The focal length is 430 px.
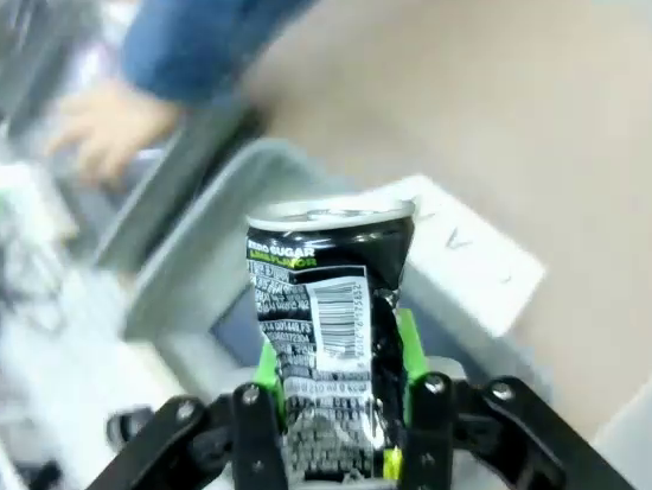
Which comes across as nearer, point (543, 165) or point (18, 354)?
point (543, 165)

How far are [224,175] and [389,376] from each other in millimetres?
228

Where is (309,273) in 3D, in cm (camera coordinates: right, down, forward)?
(-0.4, 0.8, 11.4)

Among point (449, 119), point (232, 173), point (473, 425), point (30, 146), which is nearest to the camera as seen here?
point (473, 425)

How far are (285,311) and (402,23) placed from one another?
14.29 inches

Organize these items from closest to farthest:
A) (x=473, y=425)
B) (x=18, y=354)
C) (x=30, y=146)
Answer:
(x=473, y=425) → (x=30, y=146) → (x=18, y=354)

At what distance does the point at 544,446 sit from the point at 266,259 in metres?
0.087

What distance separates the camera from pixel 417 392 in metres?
0.107

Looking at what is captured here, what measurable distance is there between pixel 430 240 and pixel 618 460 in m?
0.276

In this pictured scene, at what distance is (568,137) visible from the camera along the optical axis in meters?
0.328

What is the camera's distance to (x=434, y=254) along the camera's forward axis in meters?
0.266

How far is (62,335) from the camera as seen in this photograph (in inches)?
26.05

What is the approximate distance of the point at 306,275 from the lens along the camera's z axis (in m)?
0.114

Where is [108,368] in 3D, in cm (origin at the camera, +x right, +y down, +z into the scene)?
(-35.5, 20.2, 62.6)

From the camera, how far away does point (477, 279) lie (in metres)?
0.262

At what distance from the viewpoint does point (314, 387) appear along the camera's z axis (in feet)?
0.400

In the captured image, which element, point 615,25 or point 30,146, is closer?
point 615,25

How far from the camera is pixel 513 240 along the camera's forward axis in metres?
0.337

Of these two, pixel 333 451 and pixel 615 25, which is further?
pixel 615 25

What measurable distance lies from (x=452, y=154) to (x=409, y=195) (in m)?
0.085

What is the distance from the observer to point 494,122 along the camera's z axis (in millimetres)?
349

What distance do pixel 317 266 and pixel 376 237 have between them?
17 mm

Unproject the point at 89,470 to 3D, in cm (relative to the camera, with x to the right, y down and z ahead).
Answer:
(-43.8, 41.8, 63.9)
